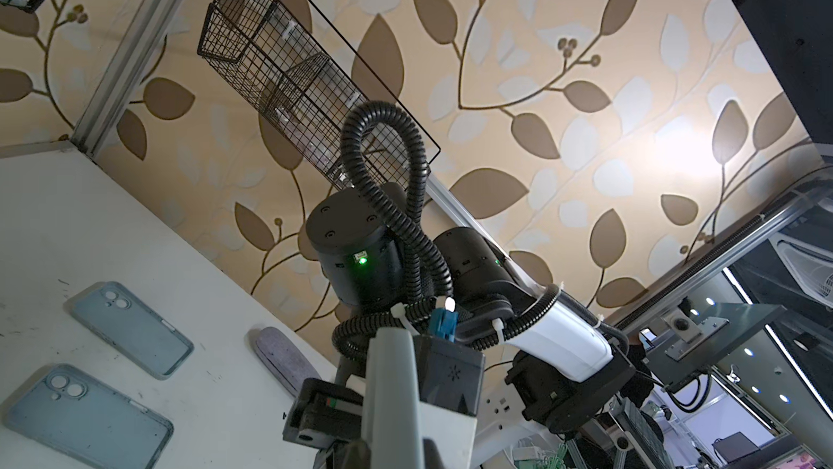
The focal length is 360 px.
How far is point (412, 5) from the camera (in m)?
0.592
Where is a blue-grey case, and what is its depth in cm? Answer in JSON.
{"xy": [107, 306], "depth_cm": 49.2}
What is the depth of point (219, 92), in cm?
66.3
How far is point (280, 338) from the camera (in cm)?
65.7
